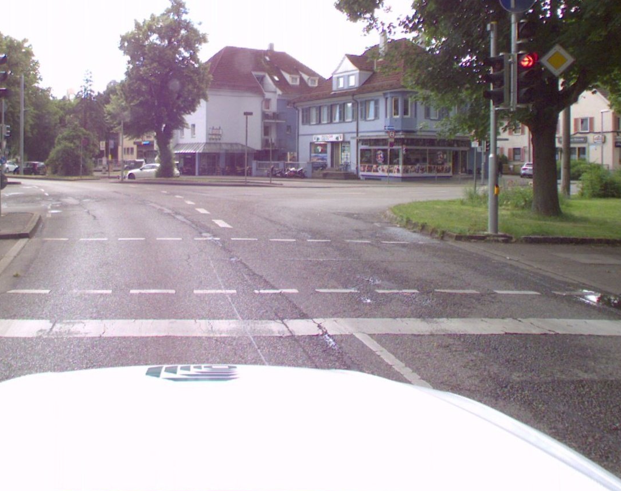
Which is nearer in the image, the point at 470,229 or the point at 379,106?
the point at 470,229

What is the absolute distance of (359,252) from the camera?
968cm

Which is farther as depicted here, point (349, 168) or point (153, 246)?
point (349, 168)

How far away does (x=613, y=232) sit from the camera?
13353 mm

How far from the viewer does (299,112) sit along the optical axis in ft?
179

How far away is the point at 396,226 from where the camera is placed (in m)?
13.7

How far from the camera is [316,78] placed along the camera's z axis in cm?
6308

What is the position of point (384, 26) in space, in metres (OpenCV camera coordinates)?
(2.09, -6.35, 16.56)

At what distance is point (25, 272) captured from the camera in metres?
6.78

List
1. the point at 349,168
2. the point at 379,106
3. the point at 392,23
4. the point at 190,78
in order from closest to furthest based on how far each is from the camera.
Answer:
1. the point at 392,23
2. the point at 190,78
3. the point at 379,106
4. the point at 349,168

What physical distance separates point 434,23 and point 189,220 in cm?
943

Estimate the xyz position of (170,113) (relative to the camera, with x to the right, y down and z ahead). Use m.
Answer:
(-9.63, -8.79, 36.47)

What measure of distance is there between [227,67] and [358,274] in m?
54.4

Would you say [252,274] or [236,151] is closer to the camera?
[252,274]

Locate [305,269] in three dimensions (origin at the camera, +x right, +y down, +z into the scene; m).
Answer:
(-0.14, 0.31, 7.77)

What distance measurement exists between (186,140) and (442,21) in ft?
148

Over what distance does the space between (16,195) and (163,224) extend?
12.6 meters

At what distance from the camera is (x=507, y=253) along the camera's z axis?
994cm

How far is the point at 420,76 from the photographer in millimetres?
15482

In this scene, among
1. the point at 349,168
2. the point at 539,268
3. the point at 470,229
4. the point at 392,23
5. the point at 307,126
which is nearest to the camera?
the point at 539,268

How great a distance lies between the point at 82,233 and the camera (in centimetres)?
1048

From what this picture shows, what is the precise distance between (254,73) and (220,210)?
156ft

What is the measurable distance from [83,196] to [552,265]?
1649cm
